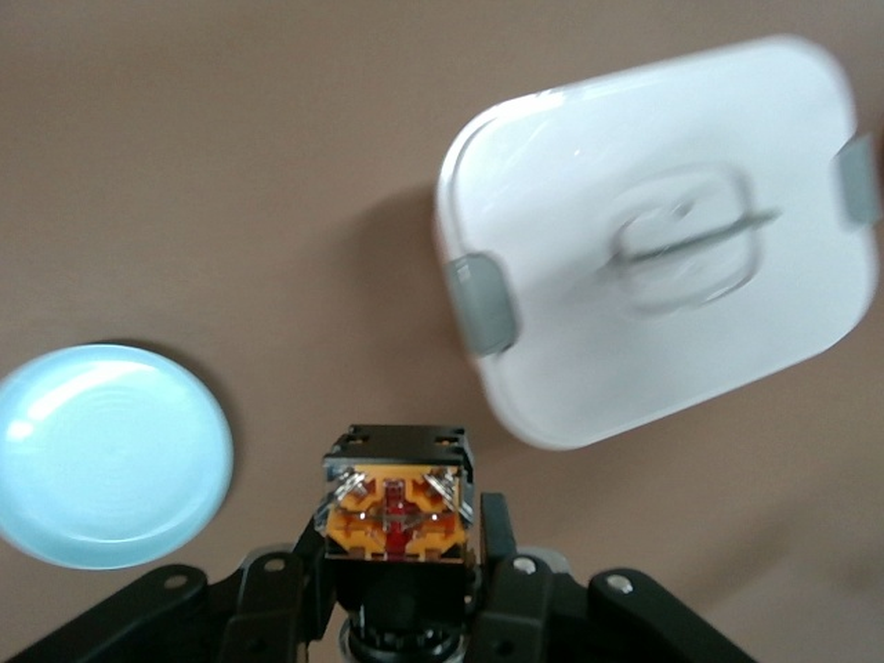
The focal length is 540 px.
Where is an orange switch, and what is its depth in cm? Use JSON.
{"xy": [397, 506], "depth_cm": 11.8}
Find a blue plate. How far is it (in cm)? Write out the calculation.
Position in the image: (104, 456)
Edges: (116, 346), (116, 568)
Size in pixels = 568 - 346 = 222 px
Real size ~ 18.5 cm
Distance = focal length * real size / size in pixels = 540 * 18.5 / 222 = 45.0 cm
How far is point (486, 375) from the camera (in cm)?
35.9
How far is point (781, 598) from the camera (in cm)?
62.4
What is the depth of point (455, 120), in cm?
48.2
